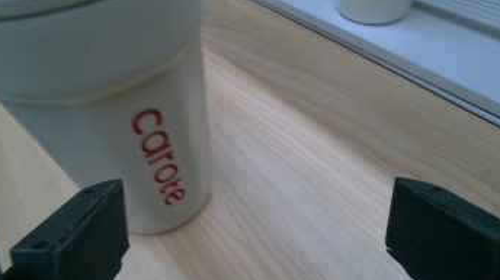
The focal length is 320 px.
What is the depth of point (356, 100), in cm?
24.2
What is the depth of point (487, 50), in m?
0.245
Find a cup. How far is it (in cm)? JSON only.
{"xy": [371, 12], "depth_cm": 26.6}
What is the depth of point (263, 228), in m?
0.182
